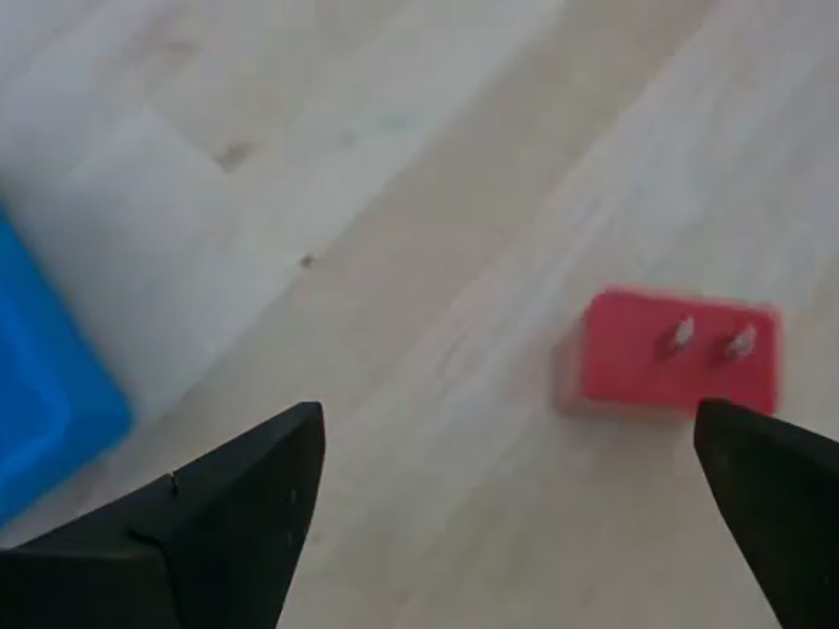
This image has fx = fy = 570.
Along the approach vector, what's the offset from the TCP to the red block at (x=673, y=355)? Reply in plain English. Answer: Depth-wise, along the approach, the red block at (x=673, y=355) lies in front of the fingers by 0.02 meters.
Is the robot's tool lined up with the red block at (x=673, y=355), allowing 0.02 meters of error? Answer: no
